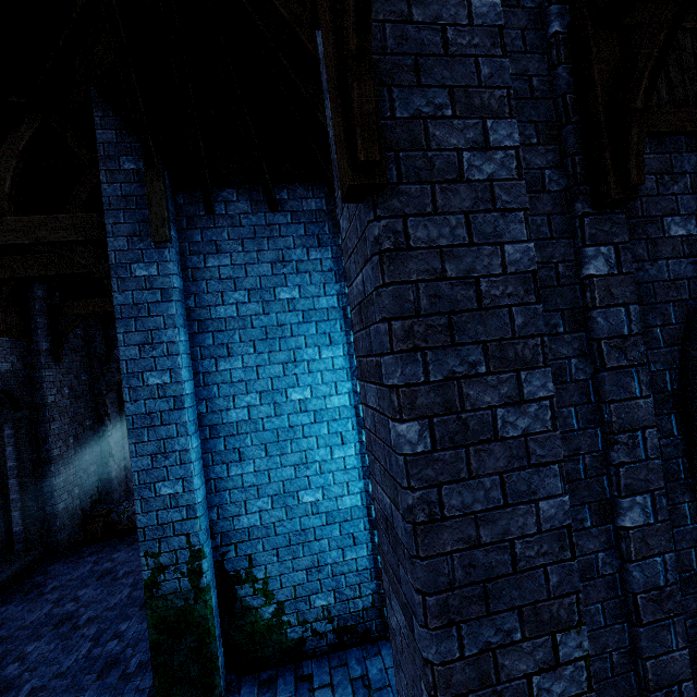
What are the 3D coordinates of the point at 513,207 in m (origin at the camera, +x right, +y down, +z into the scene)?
(1.01, -0.86, 2.13)

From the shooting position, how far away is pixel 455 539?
1.97 metres

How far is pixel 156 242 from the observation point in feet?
15.6

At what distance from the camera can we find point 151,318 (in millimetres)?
4754

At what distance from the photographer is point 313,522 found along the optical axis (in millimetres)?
5262

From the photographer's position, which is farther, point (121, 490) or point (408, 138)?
point (121, 490)

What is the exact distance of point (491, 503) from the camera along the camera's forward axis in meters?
2.02

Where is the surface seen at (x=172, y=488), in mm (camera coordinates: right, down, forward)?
(-2372, 1887, 4699)

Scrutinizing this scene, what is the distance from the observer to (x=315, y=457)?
5.31 meters

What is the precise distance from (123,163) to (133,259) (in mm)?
1337

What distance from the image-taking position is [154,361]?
4.73m

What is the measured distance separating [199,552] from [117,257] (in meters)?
4.15

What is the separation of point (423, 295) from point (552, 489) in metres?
1.40

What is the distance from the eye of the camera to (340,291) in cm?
549

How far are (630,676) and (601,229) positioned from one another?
345 centimetres

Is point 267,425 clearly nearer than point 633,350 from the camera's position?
No

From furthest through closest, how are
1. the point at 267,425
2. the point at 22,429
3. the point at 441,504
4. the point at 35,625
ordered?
the point at 22,429 → the point at 35,625 → the point at 267,425 → the point at 441,504

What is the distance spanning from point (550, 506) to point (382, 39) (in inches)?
115

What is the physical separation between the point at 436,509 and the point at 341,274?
13.5 feet

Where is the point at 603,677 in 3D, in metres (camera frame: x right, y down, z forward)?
(1.93, 2.49, 2.63)

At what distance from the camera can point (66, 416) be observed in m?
10.3

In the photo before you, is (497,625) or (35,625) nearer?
(497,625)

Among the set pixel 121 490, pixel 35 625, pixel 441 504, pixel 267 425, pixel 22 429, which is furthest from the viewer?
pixel 121 490
